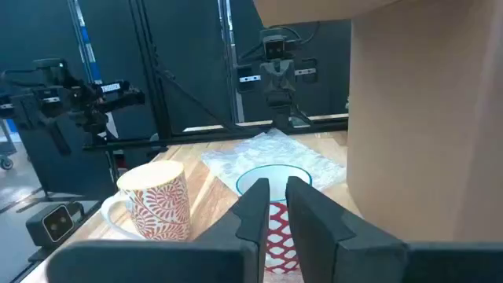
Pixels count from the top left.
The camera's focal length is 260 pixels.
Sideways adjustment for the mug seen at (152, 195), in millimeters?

132 millimeters left

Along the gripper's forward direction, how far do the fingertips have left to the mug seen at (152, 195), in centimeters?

17.2 centimeters

